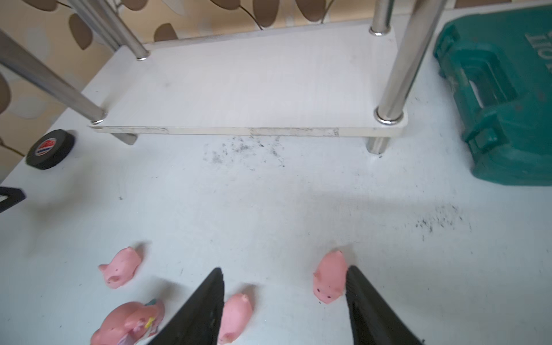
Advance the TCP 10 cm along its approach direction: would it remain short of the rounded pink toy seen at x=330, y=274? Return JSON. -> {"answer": false}
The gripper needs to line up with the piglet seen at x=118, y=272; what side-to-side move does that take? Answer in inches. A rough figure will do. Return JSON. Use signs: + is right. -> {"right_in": -9}
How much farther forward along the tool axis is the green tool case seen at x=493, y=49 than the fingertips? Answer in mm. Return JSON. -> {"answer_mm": 244}
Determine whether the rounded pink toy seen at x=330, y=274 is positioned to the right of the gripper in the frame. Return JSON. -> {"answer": true}
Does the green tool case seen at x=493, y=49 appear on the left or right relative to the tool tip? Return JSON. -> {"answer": "right"}
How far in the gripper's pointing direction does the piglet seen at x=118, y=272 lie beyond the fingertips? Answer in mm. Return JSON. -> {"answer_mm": 109}
